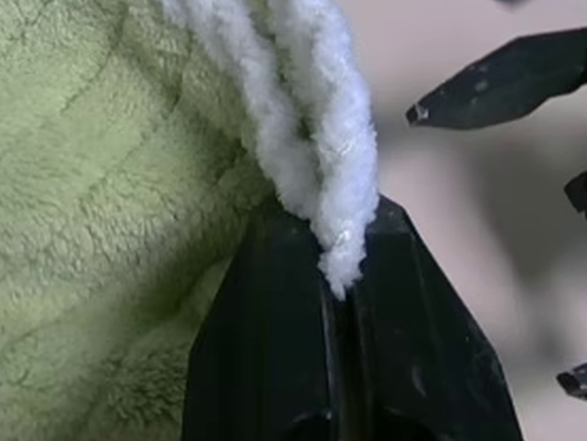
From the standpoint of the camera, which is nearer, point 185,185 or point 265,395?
point 265,395

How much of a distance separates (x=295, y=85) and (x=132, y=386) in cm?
4.7

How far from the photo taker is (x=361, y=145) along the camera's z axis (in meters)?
0.102

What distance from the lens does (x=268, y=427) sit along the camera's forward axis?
75 mm

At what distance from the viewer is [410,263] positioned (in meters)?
0.095

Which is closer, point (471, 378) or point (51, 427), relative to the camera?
point (471, 378)

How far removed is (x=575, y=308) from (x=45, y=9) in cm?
24.9

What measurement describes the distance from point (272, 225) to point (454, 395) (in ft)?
0.100

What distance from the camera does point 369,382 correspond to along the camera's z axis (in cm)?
8.1

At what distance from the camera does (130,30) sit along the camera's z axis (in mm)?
118

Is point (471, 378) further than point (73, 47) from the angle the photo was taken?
No

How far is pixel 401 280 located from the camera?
0.092 meters

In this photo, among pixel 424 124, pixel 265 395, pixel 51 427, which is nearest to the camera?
pixel 265 395

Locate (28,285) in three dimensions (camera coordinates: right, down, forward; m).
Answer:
(-0.037, 0.009, 0.117)

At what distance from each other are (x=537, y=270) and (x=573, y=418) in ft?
0.177

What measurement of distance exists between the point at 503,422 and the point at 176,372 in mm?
53

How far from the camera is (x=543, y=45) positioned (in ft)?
0.795

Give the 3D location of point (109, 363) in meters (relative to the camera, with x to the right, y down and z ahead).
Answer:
(-0.026, 0.020, 0.118)

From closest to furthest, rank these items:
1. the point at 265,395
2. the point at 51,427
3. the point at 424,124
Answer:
the point at 265,395 < the point at 51,427 < the point at 424,124

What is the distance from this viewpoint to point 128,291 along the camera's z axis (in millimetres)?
120

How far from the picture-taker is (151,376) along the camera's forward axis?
118mm

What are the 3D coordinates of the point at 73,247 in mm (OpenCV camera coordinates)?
(-31, 4, 118)
